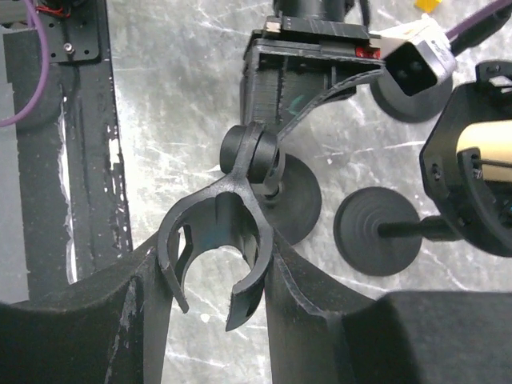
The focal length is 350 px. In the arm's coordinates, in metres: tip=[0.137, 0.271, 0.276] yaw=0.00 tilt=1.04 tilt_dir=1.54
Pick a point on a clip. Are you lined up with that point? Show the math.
Clip: at (223, 197)
Where the gripper would land if lowered vertically: (219, 233)
Gap right in the picture: about 0.001 m
Gap up in the picture: about 0.011 m
Picture right, in the arm's axes = (cos(yaw), sin(yaw)) = (cos(0.00), sin(0.00)) = (1.000, 0.000)
Picture up, in the arm's axes = (-sin(yaw), cos(yaw)) = (0.000, 1.000)
Move = gap right * picture right + gap up * picture up = 0.001 * (1.000, 0.000) + 0.011 * (0.000, 1.000) = (0.001, 0.011) m
Target = tip + move = (0.137, 0.271) + (0.001, 0.011) = (0.138, 0.282) m
Length of the move = sqrt(0.001^2 + 0.011^2) = 0.011 m
Lined up (within 0.02 m)? 0.011 < 0.02, so yes
